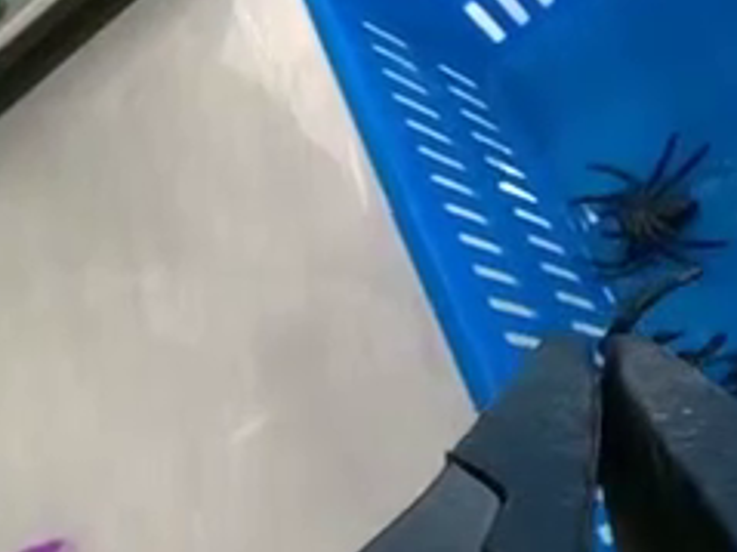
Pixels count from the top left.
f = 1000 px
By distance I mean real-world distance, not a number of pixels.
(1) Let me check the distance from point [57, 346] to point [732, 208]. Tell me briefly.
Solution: Close to 7.9 inches.
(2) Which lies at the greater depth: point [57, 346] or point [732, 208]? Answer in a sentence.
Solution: Point [57, 346] is the farther one.
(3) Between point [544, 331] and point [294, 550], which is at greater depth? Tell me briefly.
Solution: point [294, 550]
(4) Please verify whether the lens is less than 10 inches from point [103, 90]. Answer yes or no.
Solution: no
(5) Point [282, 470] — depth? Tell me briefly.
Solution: Roughly 9.6 inches from the viewpoint.
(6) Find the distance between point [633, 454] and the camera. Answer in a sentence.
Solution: It's roughly 3.5 inches from the lens.
